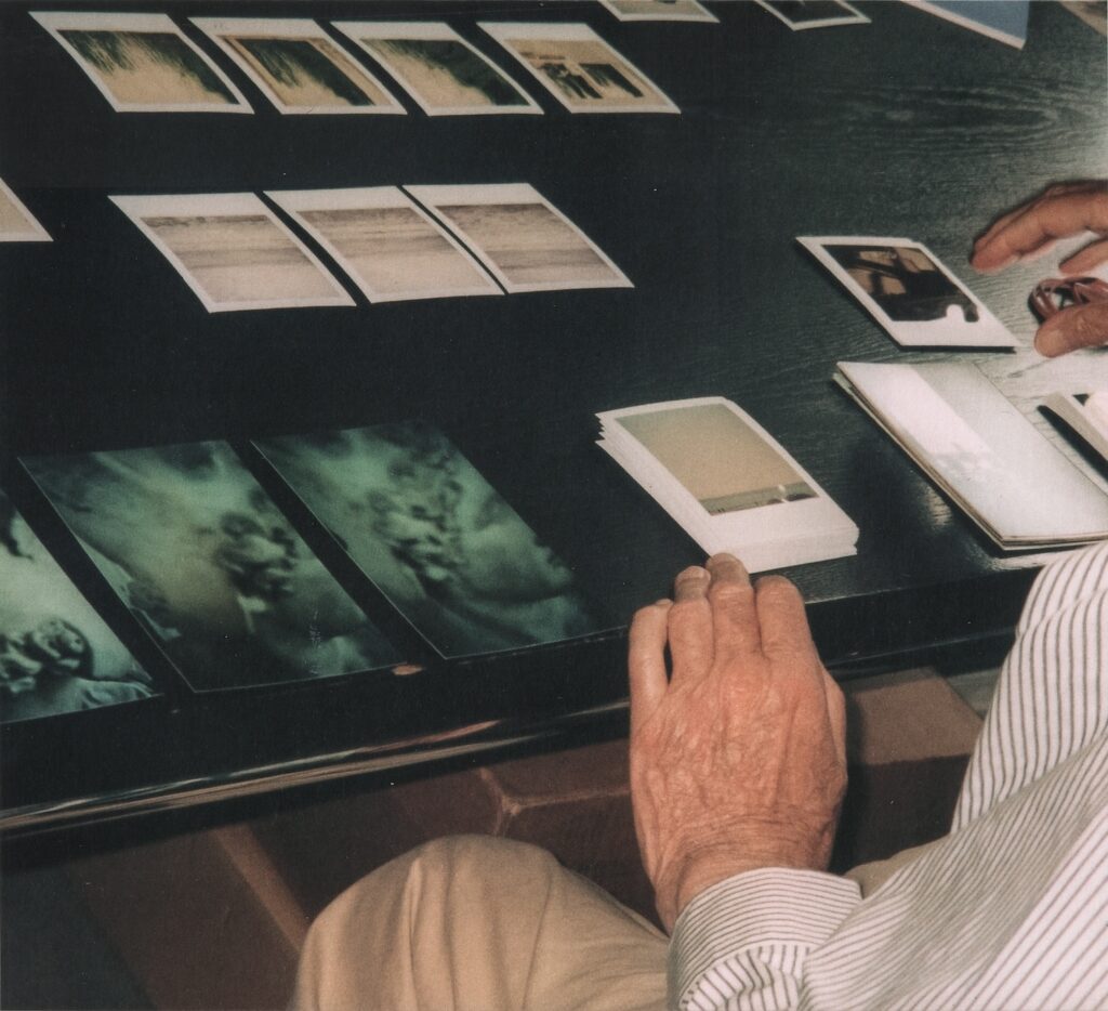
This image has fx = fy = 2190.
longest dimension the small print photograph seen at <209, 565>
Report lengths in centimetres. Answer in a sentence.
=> The span of the small print photograph seen at <209, 565> along its longest direction is 15.8 centimeters.
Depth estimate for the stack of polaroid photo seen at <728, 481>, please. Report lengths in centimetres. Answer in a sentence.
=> The camera is separated from the stack of polaroid photo seen at <728, 481> by 99.4 centimeters.
